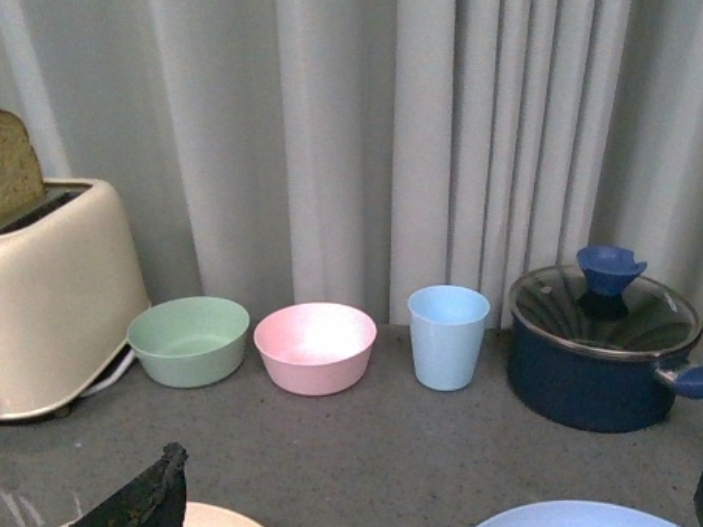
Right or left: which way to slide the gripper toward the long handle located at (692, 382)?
Going by the photo, right.
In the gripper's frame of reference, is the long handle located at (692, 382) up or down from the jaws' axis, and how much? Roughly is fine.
Go 20cm down.
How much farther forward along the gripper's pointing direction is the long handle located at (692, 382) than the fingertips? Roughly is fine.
32cm from the fingertips.
